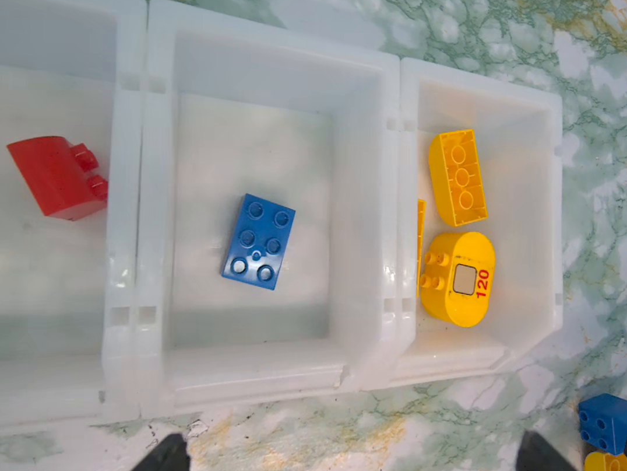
[request] Which direction should the blue brick at (258,247) be nudged, right or left, to bring it sideways toward the rounded yellow lego at (456,281) in the picture?
[reply] right
[request] Within the frame, could more equal-width items be lined up side by side to the right of the rounded yellow lego at (456,281) than to its left?
[reply] no
